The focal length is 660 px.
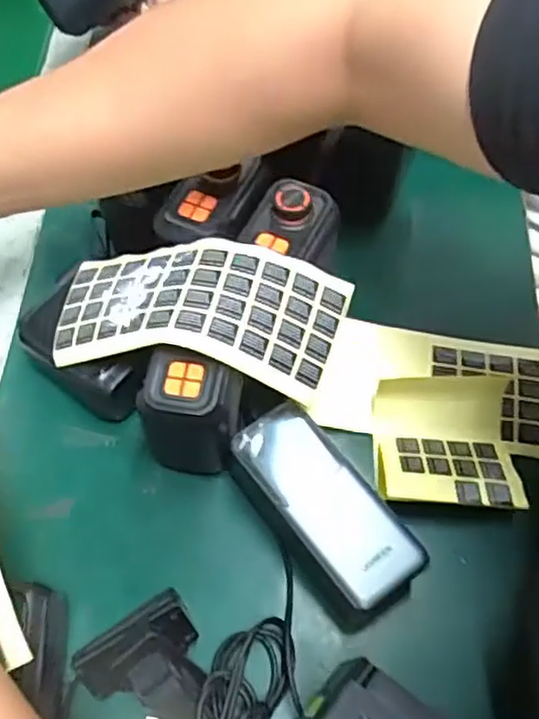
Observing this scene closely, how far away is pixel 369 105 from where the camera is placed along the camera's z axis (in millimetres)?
362

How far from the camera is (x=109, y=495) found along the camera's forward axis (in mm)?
435

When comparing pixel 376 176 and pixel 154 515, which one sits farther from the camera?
pixel 376 176

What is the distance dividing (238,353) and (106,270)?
0.13 meters

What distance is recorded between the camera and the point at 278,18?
33.6 cm

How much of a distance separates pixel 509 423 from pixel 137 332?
0.852ft

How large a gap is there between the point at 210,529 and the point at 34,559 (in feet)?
0.39

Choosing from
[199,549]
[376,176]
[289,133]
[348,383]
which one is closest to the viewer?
[289,133]

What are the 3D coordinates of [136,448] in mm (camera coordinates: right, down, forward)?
(-95, 65, 448)

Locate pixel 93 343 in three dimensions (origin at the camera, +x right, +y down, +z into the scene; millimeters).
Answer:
(-112, -7, 408)

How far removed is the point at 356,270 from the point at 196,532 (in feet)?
0.90

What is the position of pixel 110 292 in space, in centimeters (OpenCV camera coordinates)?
(-10.5, -4.0, 42.5)

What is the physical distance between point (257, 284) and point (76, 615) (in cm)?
23.7

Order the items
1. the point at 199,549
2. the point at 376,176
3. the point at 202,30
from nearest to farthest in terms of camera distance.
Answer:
the point at 202,30 → the point at 199,549 → the point at 376,176

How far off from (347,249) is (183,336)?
24.1cm

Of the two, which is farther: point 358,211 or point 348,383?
point 358,211

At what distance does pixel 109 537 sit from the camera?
0.42 meters

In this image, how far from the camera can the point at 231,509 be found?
439 millimetres

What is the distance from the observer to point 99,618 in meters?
0.40

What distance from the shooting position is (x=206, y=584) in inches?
16.38

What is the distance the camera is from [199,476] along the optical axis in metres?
0.45

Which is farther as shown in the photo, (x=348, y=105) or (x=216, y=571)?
(x=216, y=571)

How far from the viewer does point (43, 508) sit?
426 mm
